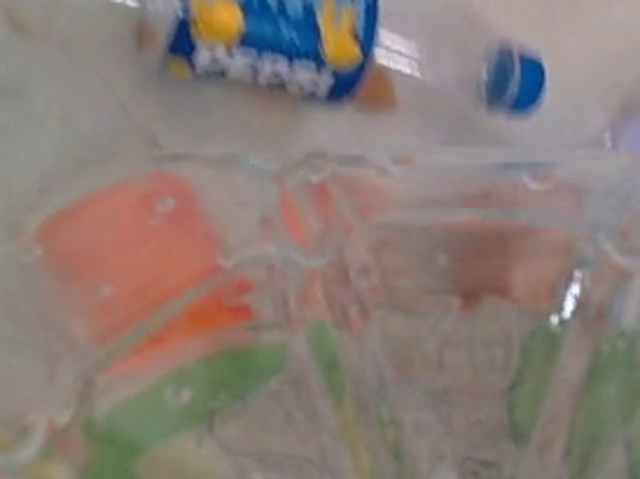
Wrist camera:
Which object, the surface at column 426, row 5 or the surface at column 211, row 143, has more distance to the camera? The surface at column 426, row 5 is further away.
Check which of the surface at column 599, row 92 and the surface at column 370, row 113 is farther from the camera. The surface at column 599, row 92 sits farther back.
Estimate the camera's range to the surface at column 606, row 122. Roughly is fine. Around 19 in.
How far is the surface at column 606, row 122 from the surface at column 211, row 143? Roughly is fine. approx 9 in
Please report the distance between the lens and the surface at column 309, row 57. Roughly is fine. It's roughly 14 in from the lens.
How far from the camera would you say the surface at column 26, row 40 is? Roughly is fine. Looks like 14 in.
